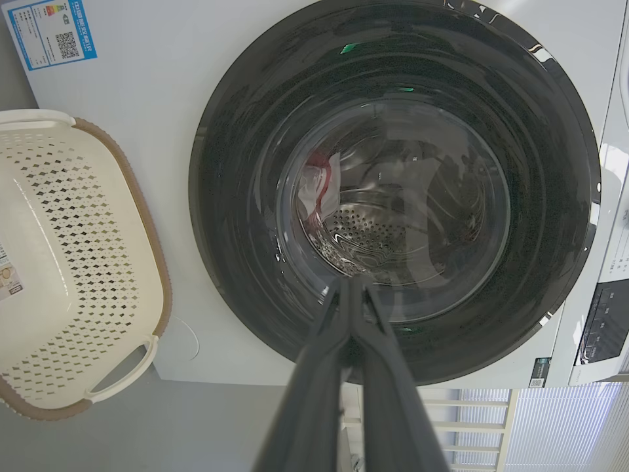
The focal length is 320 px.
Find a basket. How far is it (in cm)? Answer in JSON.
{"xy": [56, 286], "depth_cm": 40.5}
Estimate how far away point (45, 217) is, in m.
0.388
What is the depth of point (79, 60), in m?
0.342
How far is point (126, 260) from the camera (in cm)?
42.0
